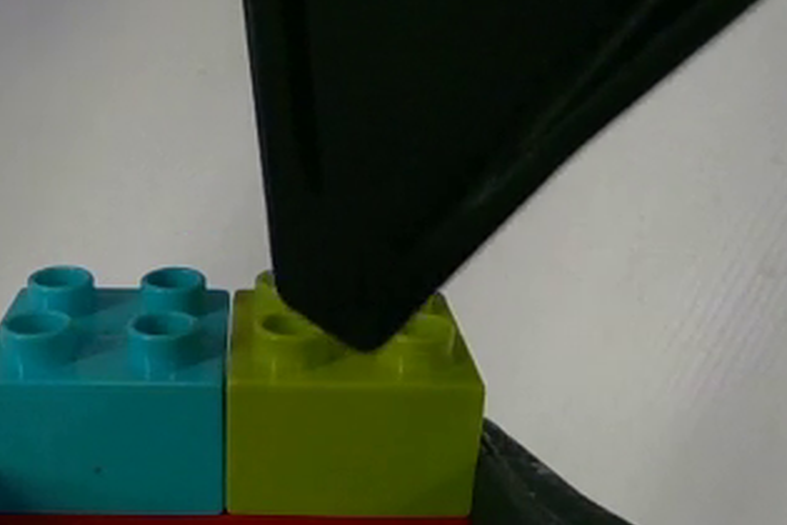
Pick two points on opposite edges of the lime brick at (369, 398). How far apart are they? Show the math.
True span ≈ 3.0 cm
Edge pixels: (227, 393), (482, 403)
Span in the image = √((482 − 227)² + (403 − 393)²) = 255 px
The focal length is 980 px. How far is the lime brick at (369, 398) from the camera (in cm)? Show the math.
Distance from the camera = focal length × true span ÷ span in the image = 980 × 3.0 ÷ 255 = 11.5 cm
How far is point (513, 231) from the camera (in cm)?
39.3
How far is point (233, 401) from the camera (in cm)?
11.5
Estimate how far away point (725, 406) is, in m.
0.345
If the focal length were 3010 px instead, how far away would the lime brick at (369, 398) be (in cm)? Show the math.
Distance from the camera = focal length × true span ÷ span in the image = 3010 × 3.0 ÷ 255 = 35.4 cm
